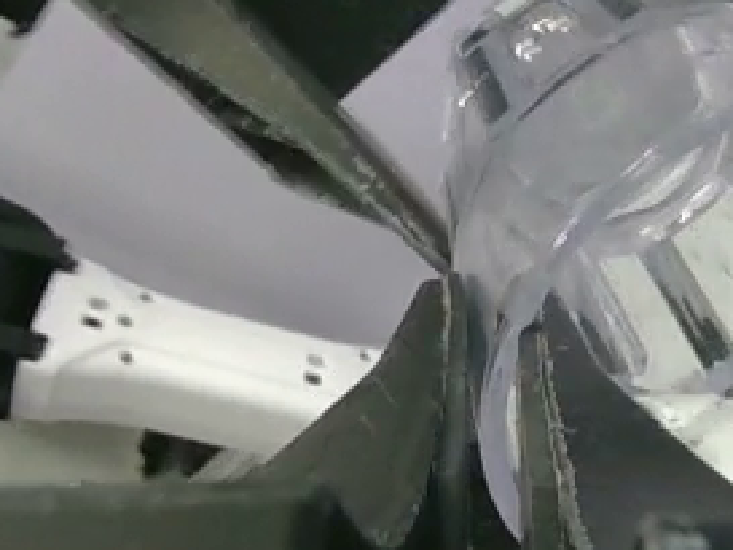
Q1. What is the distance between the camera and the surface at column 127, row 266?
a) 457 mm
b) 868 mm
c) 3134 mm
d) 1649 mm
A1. b) 868 mm

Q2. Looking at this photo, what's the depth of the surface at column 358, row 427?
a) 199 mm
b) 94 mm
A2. b) 94 mm

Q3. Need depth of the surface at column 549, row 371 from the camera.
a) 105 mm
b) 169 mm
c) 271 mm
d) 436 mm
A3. a) 105 mm

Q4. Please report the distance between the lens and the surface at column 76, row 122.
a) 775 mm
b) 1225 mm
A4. a) 775 mm

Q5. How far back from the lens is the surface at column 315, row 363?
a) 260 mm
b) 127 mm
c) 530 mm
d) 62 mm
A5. c) 530 mm

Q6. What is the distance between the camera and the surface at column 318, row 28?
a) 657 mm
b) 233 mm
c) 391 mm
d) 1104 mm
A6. b) 233 mm

